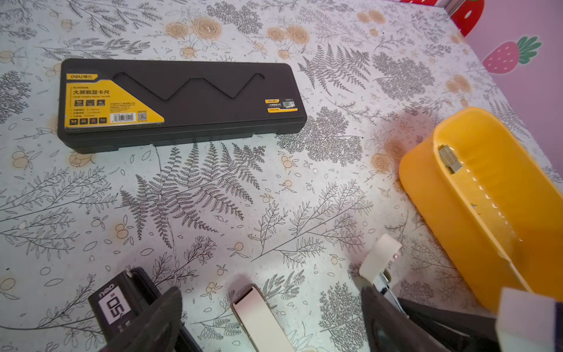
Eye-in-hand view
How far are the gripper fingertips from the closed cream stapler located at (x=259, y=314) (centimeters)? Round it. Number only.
8
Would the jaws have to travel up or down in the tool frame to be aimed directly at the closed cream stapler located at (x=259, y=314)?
down
